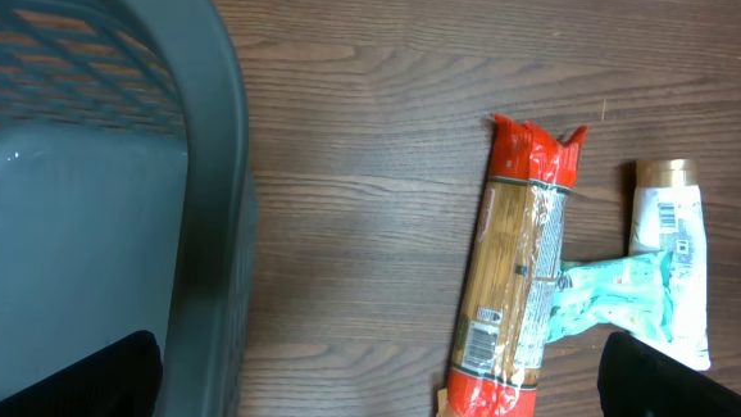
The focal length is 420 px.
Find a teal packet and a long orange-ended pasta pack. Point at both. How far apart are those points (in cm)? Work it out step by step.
Teal packet: at (612, 291), depth ~ 38.5 cm
Long orange-ended pasta pack: at (487, 399), depth ~ 37.8 cm
Difference across the image ~ 15.2 cm
Depth difference = 38.5 - 37.8 = 0.7 cm
Straight-line distance = sqrt(difference across the image**2 + depth difference**2) = sqrt(15.2**2 + 0.7**2) = 15.2 cm
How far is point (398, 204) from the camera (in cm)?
40.3
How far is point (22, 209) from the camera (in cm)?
34.8
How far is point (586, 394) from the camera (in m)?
0.420
